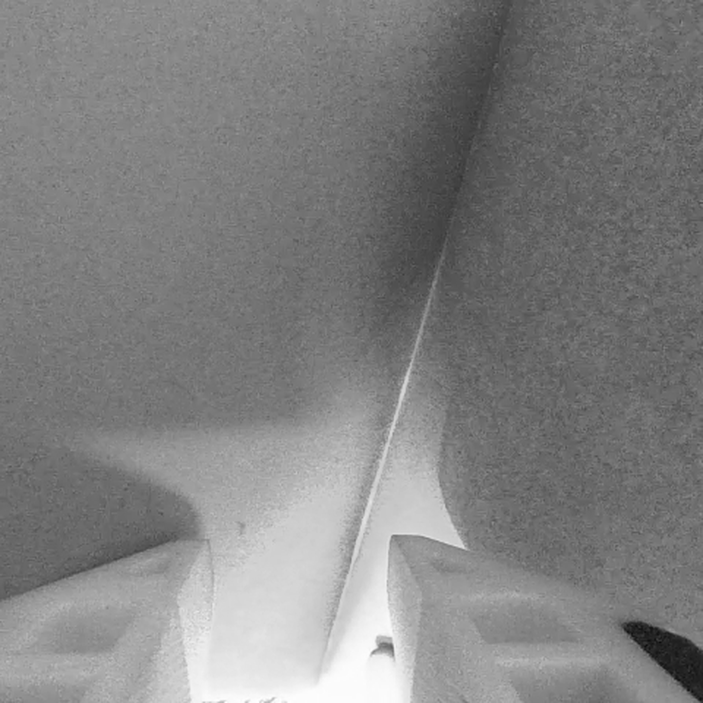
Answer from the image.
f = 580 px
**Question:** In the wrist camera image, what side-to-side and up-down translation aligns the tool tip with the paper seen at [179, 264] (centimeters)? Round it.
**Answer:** 1 centimeter left, then 5 centimeters up.

